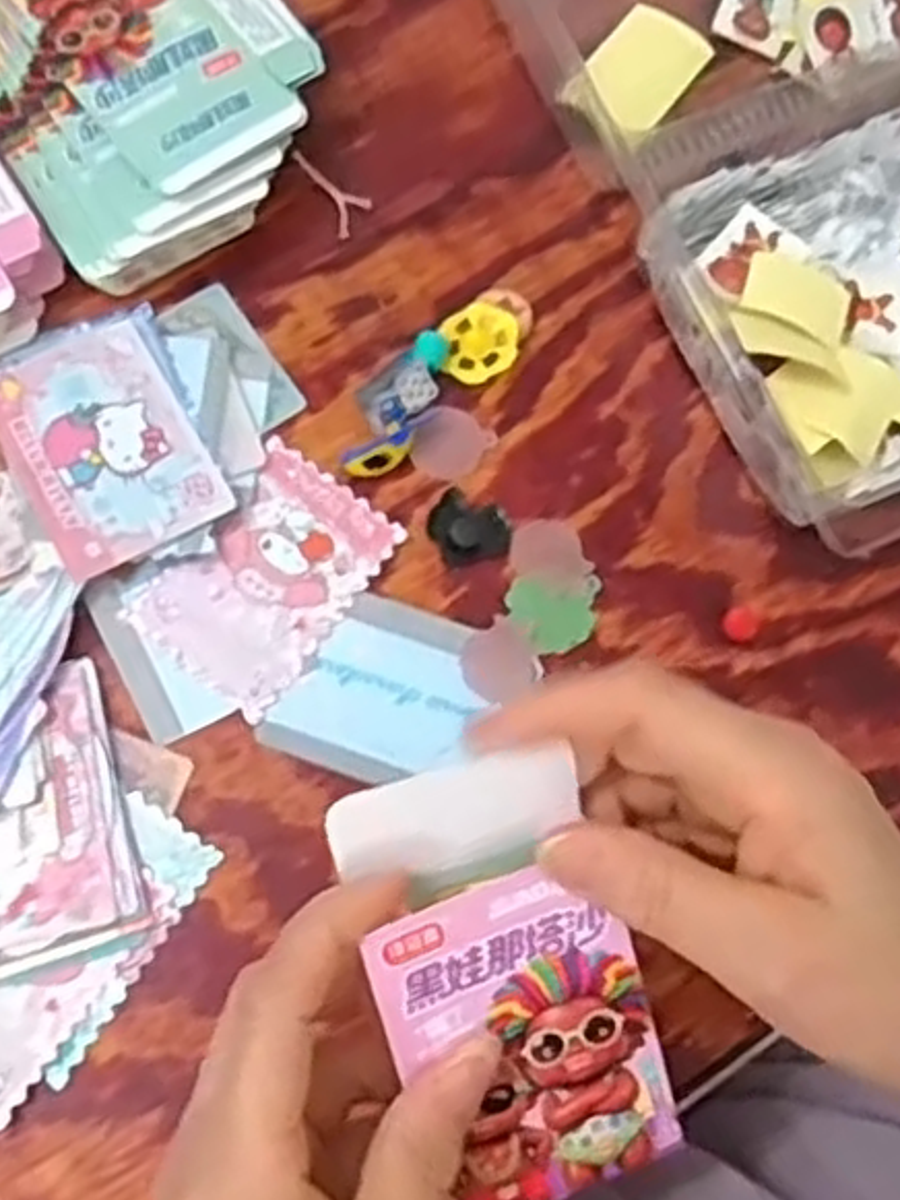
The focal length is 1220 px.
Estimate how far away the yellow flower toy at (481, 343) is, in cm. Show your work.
Opposite edges: (481, 299), (481, 386)
True span ≈ 3.3 cm
Apparent span = 386 − 299 = 87 px
Distance from the camera = focal length × true span ÷ apparent span = 1220 × 3.3 ÷ 87 = 46.3 cm
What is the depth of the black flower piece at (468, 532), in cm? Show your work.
Opposite edges: (424, 527), (511, 527)
True span ≈ 3.1 cm
Apparent span = 511 − 424 = 87 px
Distance from the camera = focal length × true span ÷ apparent span = 1220 × 3.1 ÷ 87 = 43.5 cm
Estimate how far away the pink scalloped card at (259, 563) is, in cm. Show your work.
Opposite edges: (336, 478), (186, 670)
True span ≈ 8.7 cm
Apparent span = √((336 − 186)² + (670 − 478)²) = 244 px
Distance from the camera = focal length × true span ÷ apparent span = 1220 × 8.7 ÷ 244 = 43.5 cm
